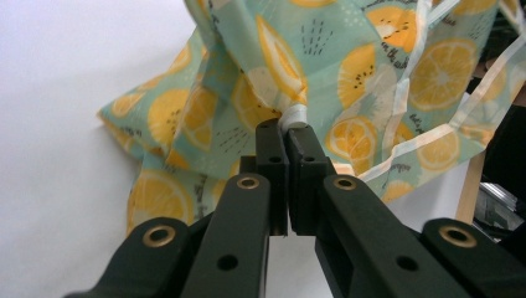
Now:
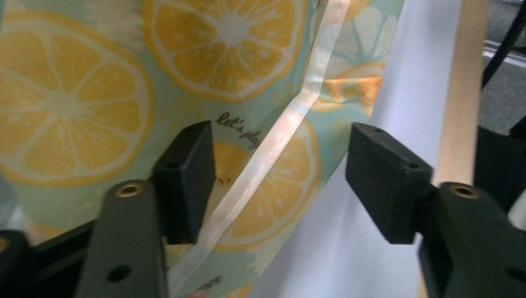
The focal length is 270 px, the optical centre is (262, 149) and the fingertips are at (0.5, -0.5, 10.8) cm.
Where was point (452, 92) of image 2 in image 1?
[463, 193]
